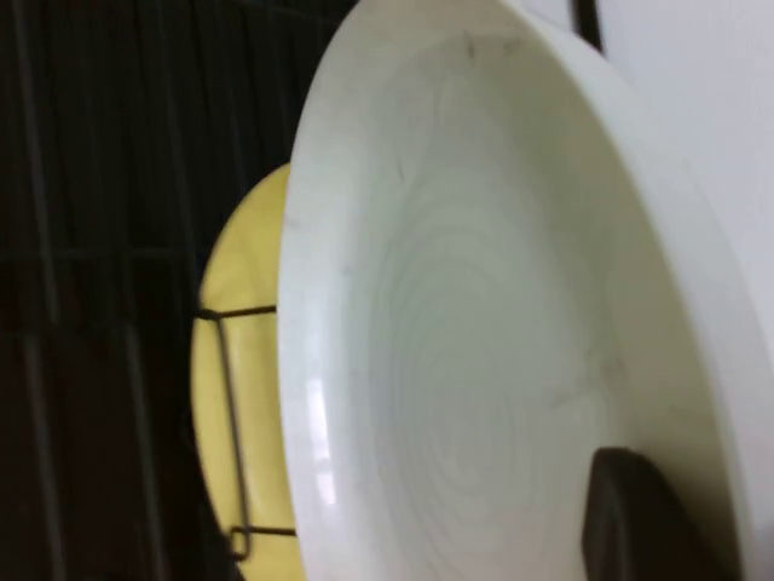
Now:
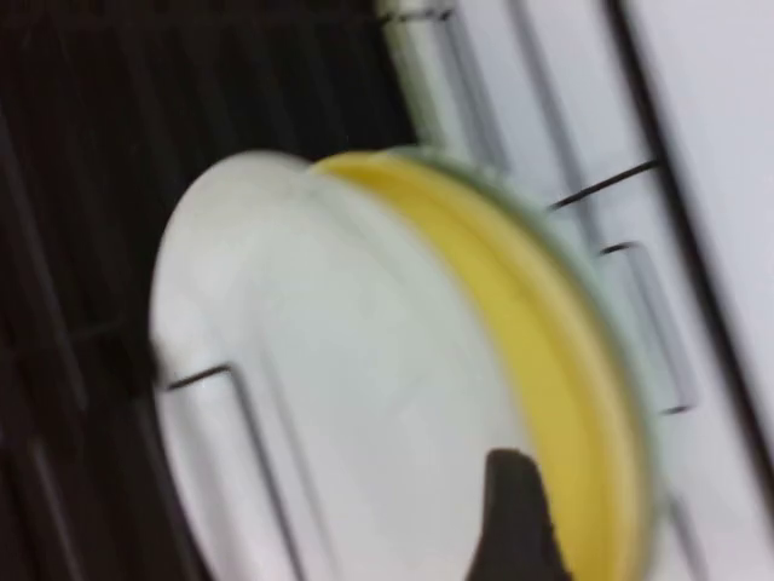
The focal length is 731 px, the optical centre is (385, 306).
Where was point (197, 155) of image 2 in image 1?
[205, 119]
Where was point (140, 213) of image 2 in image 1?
[140, 159]
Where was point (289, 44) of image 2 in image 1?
[311, 38]
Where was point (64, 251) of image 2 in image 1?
[61, 176]
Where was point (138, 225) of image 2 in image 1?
[135, 170]
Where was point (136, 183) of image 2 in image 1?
[142, 130]
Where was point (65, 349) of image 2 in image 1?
[42, 269]
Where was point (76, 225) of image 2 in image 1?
[78, 155]
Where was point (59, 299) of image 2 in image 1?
[47, 221]
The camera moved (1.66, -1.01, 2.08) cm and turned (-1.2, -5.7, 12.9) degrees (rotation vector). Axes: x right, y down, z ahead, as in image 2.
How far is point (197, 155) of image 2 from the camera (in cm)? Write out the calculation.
Same point in image 1: (205, 119)
Lens distortion: small
Without the rotation = (205, 119) rotated by (1.2, 5.7, -12.9) degrees = (241, 143)
Disparity in x = 241 - 197 = 44 px
Pixels from centre = 241 - 385 = -144 px
Depth = (focal length · move right - pixels from centre · move ahead) / disparity = (731 · 1.66 - (-144) · 2.08) / 44 = (1213.46 - (-299.52)) / 44 = 1512.98 / 44 = 34.4 cm
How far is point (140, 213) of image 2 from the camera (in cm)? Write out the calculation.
Same point in image 1: (140, 159)
Lens distortion: small
Without the rotation = (140, 159) rotated by (1.2, 5.7, -12.9) degrees = (190, 197)
Disparity in x = 190 - 140 = 50 px
Pixels from centre = 190 - 385 = -195 px
Depth = (focal length · move right - pixels from centre · move ahead) / disparity = (731 · 1.66 - (-195) · 2.08) / 50 = (1213.46 - (-405.6)) / 50 = 1619.06 / 50 = 32.4 cm
